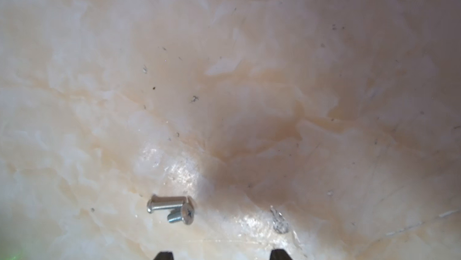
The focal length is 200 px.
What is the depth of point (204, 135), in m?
0.118
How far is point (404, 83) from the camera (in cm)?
10.1
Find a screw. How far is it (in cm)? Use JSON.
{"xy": [159, 203], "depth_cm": 12.9}
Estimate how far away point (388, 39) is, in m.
0.098
